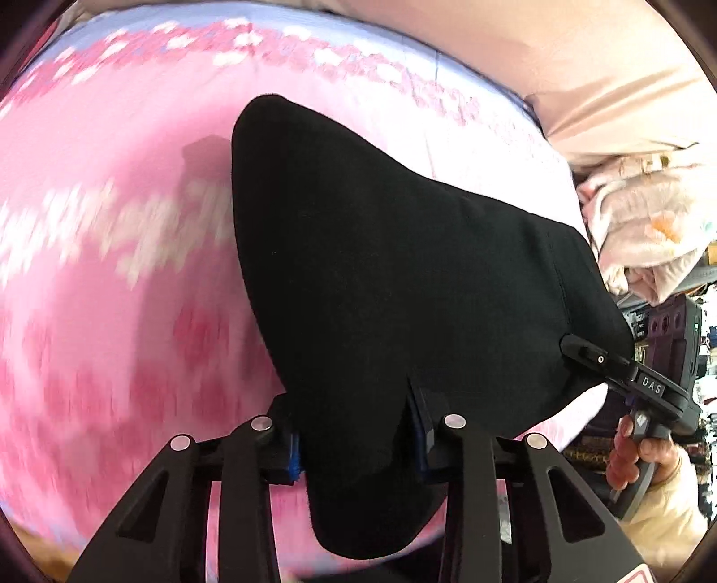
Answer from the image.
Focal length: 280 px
I want to know how far point (283, 479) is from point (230, 315). Answer in millimetres. -> 115 mm
I want to know how far point (292, 151) is from point (131, 218). Answer in millimetres. -> 118 mm
I want to know how far point (448, 197) is from point (256, 155). Answer in millimetres. -> 157 mm
What's the range from the camera to point (292, 151) in millimetres? -> 132 mm
How far does point (230, 315) lie from the point of view of this shot in millimetres? -> 155 mm
the depth at point (448, 197) in millimetres? -> 217 mm
Estimate how far from the lens point (131, 218) is. Answer in millimetres. -> 132 mm
How far is point (390, 119) from where the picture was taken in millimetres? -> 254 mm
